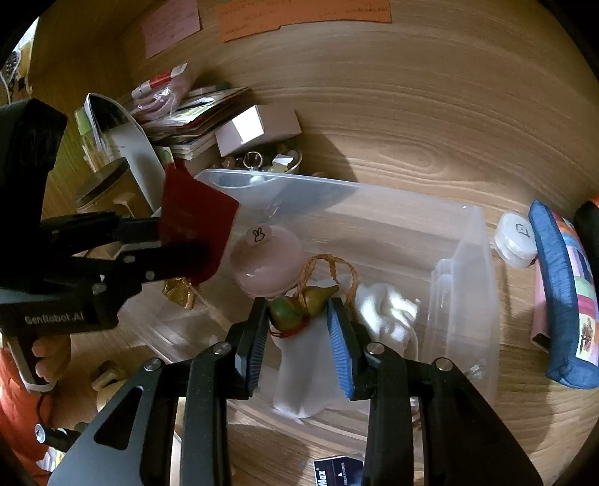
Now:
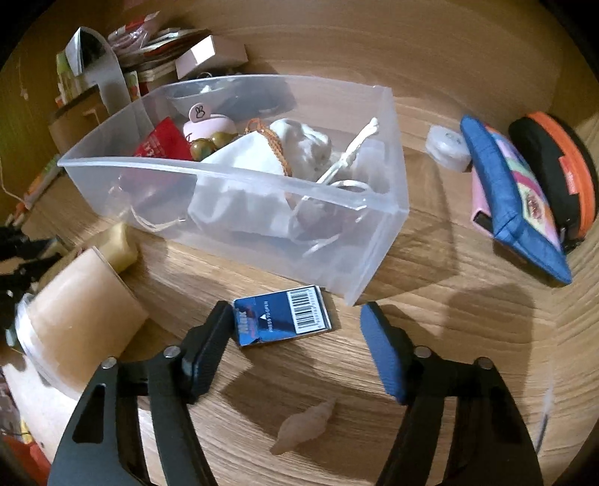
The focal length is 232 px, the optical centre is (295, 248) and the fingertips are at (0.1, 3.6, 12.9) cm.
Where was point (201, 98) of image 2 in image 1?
[253, 190]
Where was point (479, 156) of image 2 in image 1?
[548, 269]
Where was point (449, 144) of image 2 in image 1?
[520, 243]
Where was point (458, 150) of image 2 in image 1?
[527, 249]
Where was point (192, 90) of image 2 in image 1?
[241, 178]
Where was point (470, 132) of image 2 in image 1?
[541, 228]
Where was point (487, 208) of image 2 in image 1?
[547, 333]
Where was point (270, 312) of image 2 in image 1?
[346, 473]
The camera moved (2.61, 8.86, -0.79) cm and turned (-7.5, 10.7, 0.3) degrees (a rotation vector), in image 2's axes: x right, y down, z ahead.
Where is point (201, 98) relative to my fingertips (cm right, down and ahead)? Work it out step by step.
Match in image 1: (253, 190)
Lens distortion: too large to triangulate
Depth by eye ≈ 20.4 cm
Right of the camera ≈ -10.6 cm
Down from the camera ≈ -17.0 cm
From the fingertips = (right, down, depth) - fingertips = (-10.6, -17.0, 20.4) - (0.1, 3.6, 12.9) = (-10.7, -20.6, 7.5) cm
Between the fingers? no
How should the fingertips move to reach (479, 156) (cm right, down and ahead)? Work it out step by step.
Match in image 1: (548, 269)
Lens distortion: too large to triangulate
Depth by eye ≈ 15.9 cm
Right of the camera ≈ 17.8 cm
Down from the camera ≈ -9.0 cm
From the fingertips = (right, down, depth) - fingertips = (17.8, -9.0, 15.9) - (0.1, 3.6, 12.9) = (17.7, -12.6, 3.0) cm
Between the fingers? no
